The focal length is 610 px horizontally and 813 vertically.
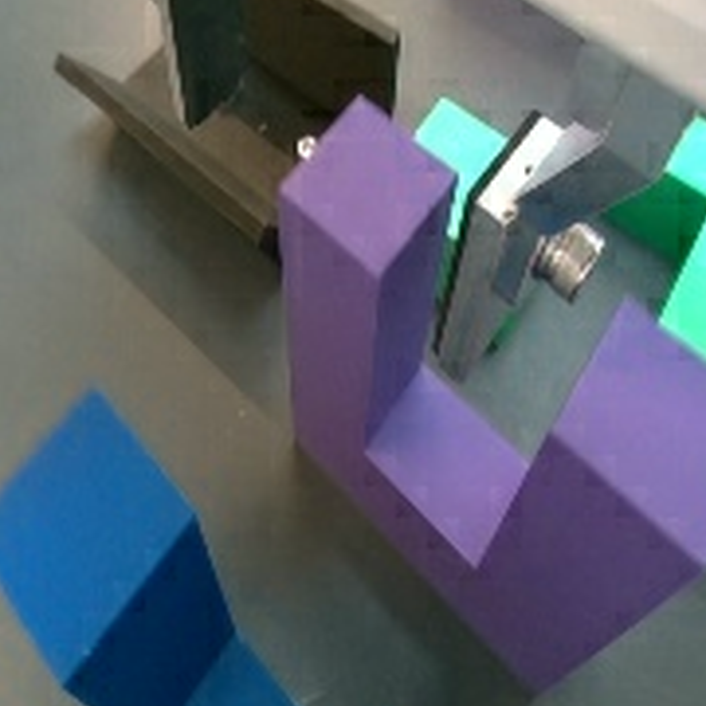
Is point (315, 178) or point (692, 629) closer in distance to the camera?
point (315, 178)

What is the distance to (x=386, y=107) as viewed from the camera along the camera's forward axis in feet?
0.850

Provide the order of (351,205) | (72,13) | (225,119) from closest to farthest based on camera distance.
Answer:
(351,205)
(225,119)
(72,13)

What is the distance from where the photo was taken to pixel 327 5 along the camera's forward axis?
0.816ft

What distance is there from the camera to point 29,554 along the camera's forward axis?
103 mm

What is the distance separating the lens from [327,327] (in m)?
0.159

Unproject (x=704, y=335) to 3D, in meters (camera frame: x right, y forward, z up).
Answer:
(0.115, 0.213, 0.005)

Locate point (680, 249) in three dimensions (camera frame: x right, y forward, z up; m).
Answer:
(0.130, 0.257, 0.032)

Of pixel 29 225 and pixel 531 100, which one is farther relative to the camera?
pixel 531 100

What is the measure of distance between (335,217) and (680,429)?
2.92 inches

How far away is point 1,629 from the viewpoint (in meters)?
0.192

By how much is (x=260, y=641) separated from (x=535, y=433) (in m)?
0.112

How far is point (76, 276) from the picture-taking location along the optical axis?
0.249 metres

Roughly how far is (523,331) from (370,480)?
0.088 metres

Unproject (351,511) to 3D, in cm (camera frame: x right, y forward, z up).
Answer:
(-0.1, 21.4, -4.1)

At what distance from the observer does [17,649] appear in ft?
0.624

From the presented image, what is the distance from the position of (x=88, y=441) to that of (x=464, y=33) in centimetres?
26.8

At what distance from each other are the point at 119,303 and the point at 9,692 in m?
0.114

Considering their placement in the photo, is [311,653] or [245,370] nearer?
[311,653]

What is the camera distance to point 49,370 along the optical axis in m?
0.230

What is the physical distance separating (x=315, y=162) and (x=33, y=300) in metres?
0.161

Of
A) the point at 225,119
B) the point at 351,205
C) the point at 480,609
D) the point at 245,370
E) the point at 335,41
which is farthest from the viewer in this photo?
the point at 225,119

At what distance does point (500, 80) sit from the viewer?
0.304 meters
